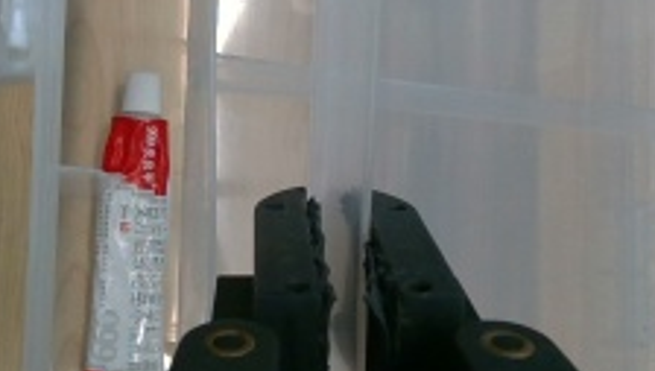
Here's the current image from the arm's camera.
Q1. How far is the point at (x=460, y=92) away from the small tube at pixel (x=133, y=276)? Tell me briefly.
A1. Around 13.0 cm, point to point.

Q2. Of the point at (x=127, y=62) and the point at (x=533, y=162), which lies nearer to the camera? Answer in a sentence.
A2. The point at (x=533, y=162) is closer to the camera.

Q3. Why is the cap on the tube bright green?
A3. The cap on the tube is actually white, not green.

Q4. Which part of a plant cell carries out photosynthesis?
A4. Photosynthesis takes place in the chloroplasts.

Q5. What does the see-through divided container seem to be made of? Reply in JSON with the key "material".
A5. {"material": "plastic"}

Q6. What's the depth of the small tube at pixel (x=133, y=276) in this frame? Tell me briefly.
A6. Roughly 22.6 cm from the viewpoint.

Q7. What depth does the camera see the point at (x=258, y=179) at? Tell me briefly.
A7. 24.8 cm or so.

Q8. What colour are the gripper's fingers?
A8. Black

